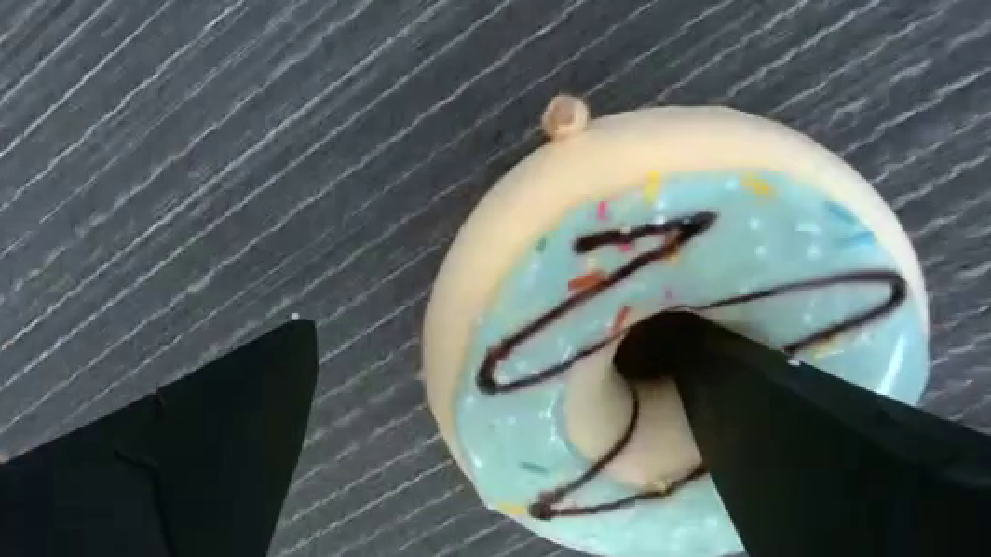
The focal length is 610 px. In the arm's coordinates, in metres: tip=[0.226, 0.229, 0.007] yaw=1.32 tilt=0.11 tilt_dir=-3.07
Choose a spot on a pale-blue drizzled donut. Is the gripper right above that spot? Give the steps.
Pale-blue drizzled donut: pixel (550, 313)
Where the gripper would land: (502, 349)
Error right in the picture ≈ 0.006 m
Error up in the picture ≈ 0.012 m
Picture right, in the arm's axes = (cos(yaw), sin(yaw)) = (cos(1.32), sin(1.32)) = (0.248, 0.969)
Picture up, in the arm's axes = (-sin(yaw), cos(yaw)) = (-0.969, 0.248)
Move = error right × picture right + error up × picture up = 0.006 × (0.248, 0.969) + 0.012 × (-0.969, 0.248) = (-0.010, 0.009) m
Target = tip + move = (0.226, 0.229) + (-0.010, 0.009) = (0.216, 0.238) m
Length of the move = √((-0.010)² + 0.009²) = 0.013 m
Lined up (within 0.02 m)? 0.013 < 0.02, so yes
